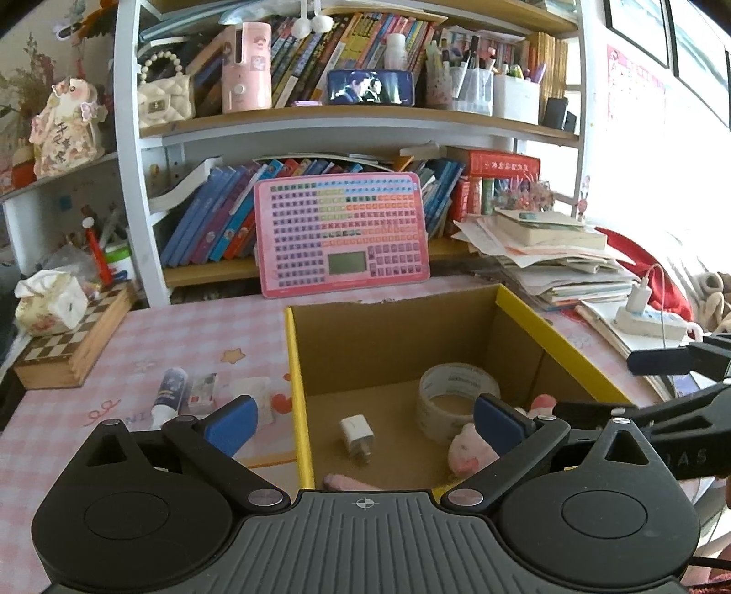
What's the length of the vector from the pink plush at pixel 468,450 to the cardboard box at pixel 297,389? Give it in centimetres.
About 14.4 centimetres.
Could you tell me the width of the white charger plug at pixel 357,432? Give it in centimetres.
About 2.6 centimetres.
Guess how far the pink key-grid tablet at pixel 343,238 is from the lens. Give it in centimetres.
About 60.2 centimetres.
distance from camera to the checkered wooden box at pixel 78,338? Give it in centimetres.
About 37.8 centimetres.
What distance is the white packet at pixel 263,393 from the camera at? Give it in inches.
About 13.5 inches.
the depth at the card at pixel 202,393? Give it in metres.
About 0.352 metres.
